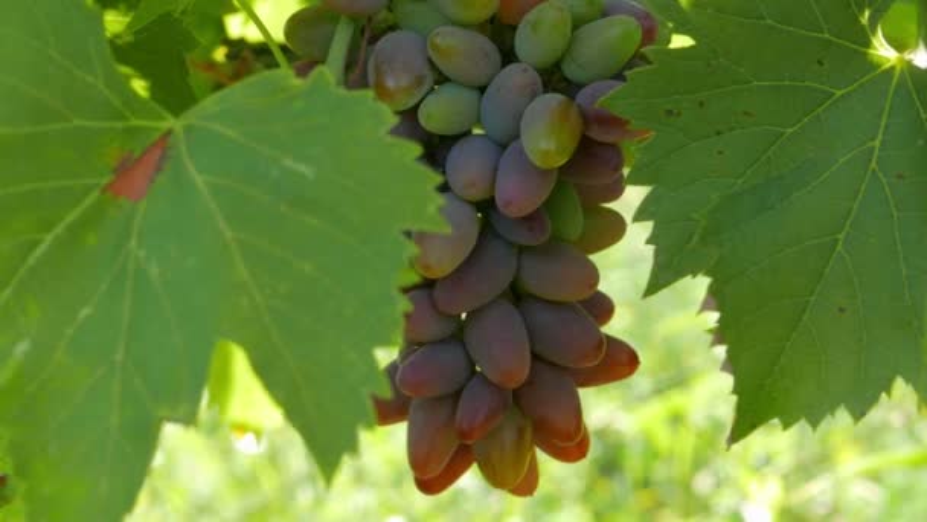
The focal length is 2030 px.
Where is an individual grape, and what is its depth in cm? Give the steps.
Pixel: (499, 342)
Opposite edges: (485, 306), (514, 386)
Apparent span = sqrt((514 - 485)**2 + (386 - 306)**2) = 85 px
True span ~ 2.7 cm
Distance = focal length * true span / apparent span = 2030 * 2.7 / 85 = 64.5 cm
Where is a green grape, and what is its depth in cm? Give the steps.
Pixel: (400, 69)
Opposite edges: (398, 110), (401, 31)
Apparent span = sqrt((401 - 398)**2 + (110 - 31)**2) = 79 px
True span ~ 2.4 cm
Distance = focal length * true span / apparent span = 2030 * 2.4 / 79 = 61.7 cm
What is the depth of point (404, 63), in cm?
62.2
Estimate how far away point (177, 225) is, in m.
0.581
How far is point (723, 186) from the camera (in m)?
0.628
